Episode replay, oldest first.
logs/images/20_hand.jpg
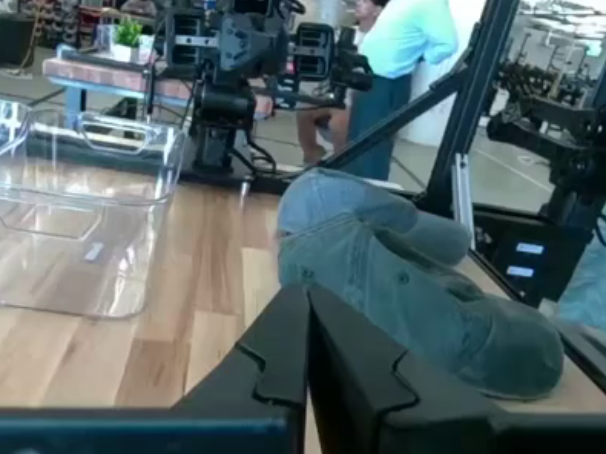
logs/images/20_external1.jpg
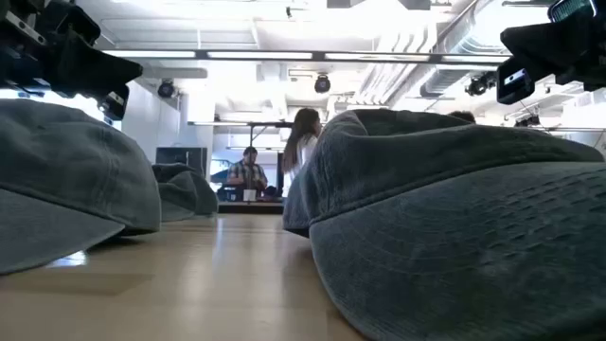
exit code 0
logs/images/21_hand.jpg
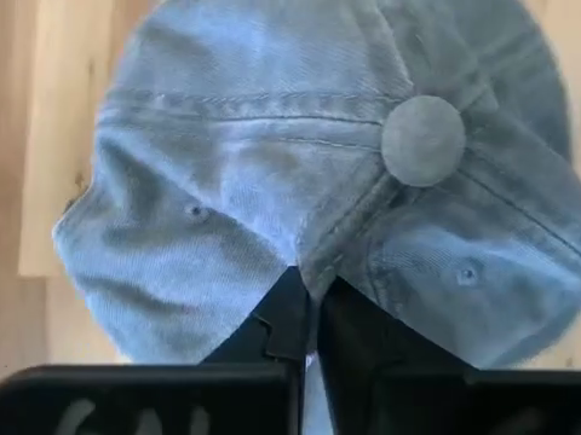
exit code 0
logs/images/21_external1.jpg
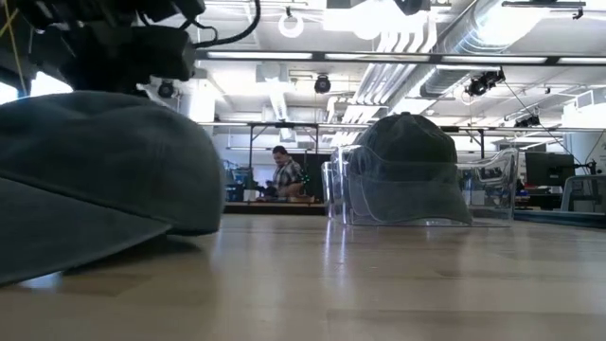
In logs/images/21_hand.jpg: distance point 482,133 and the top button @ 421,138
Around 2.3 cm.

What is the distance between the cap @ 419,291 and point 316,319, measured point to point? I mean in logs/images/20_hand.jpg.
That's roughly 31.4 cm.

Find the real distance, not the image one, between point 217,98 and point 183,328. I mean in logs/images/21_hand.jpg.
I'd say 7.4 cm.

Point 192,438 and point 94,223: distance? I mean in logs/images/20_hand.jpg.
It's about 35.8 cm.

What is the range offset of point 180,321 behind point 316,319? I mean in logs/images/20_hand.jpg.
Close to 28.8 cm.

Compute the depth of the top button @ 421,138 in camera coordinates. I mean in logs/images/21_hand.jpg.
Close to 11.0 cm.

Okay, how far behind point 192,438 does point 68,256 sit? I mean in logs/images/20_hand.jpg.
Point 68,256 is farther by 33.1 cm.

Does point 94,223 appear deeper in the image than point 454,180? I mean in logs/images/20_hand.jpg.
no

